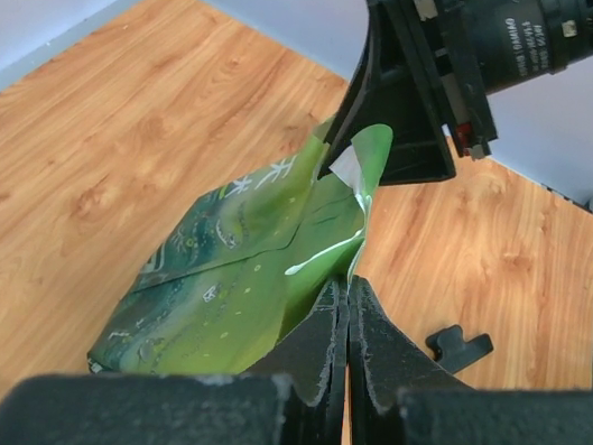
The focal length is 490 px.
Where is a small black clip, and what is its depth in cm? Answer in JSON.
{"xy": [457, 353], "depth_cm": 48.9}
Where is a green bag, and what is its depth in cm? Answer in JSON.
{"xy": [237, 287], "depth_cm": 23.9}
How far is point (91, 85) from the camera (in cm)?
53.8
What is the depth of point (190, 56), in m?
0.614
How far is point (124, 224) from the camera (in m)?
0.460
